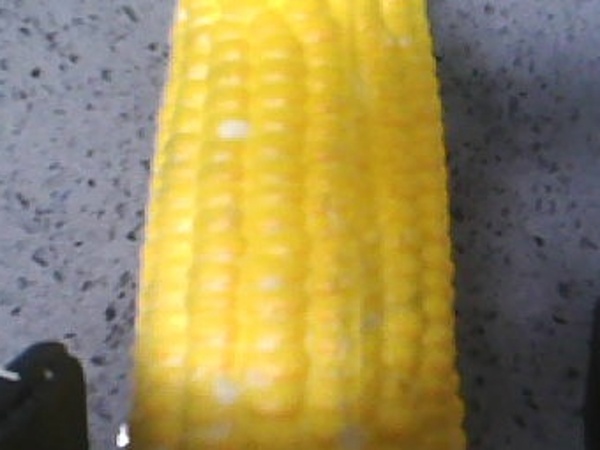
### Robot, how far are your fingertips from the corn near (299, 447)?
0.9 cm

